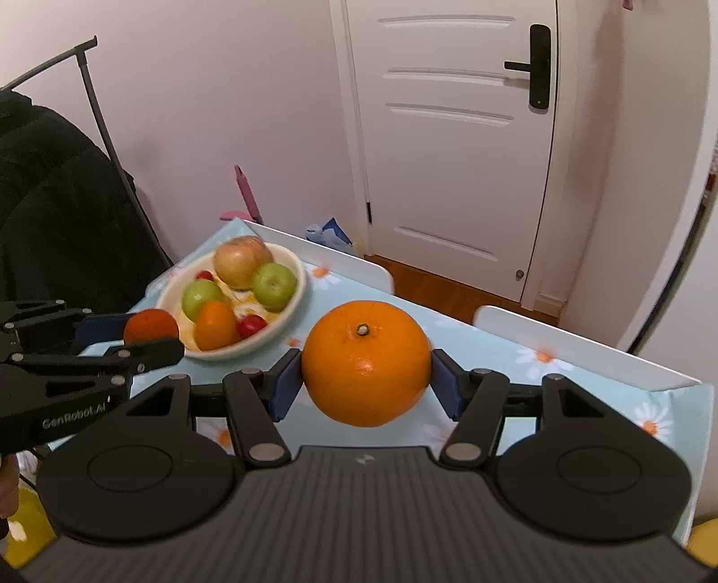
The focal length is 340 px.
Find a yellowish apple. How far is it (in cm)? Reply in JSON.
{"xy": [242, 263], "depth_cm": 38.8}
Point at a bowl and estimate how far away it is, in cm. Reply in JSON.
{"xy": [294, 298], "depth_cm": 36.0}
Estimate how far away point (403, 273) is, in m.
1.609
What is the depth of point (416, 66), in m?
1.003
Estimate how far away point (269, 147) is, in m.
1.049
